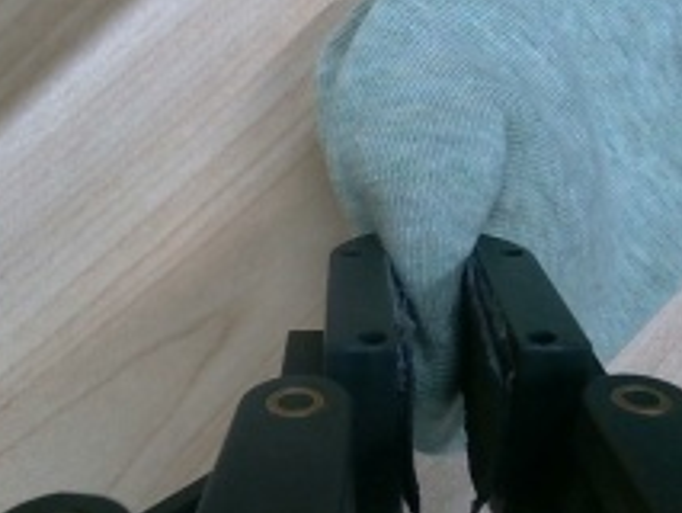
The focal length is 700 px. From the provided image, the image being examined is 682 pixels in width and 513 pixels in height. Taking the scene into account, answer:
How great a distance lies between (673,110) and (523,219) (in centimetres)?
4.0

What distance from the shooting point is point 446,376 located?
99 mm

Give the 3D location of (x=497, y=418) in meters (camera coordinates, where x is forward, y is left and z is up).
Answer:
(0.080, -0.019, -0.019)

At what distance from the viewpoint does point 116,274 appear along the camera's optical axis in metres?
0.120

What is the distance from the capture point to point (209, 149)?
12.3 cm

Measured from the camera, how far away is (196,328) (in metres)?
0.122

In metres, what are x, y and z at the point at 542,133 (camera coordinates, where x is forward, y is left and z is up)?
(0.115, -0.033, 0.020)

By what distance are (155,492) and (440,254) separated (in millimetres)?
65

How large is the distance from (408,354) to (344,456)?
2.7 cm

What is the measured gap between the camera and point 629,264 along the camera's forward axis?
12.6 centimetres

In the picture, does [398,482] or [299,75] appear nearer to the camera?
[398,482]

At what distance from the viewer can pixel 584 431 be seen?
7.2 centimetres

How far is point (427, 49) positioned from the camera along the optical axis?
0.108 meters

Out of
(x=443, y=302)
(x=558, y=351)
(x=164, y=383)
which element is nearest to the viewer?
(x=558, y=351)

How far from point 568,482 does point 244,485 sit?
0.040 m

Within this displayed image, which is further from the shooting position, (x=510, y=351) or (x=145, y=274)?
(x=145, y=274)

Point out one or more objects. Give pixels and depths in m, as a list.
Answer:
- sock (629,97): 0.124 m

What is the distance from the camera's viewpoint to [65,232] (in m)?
0.118
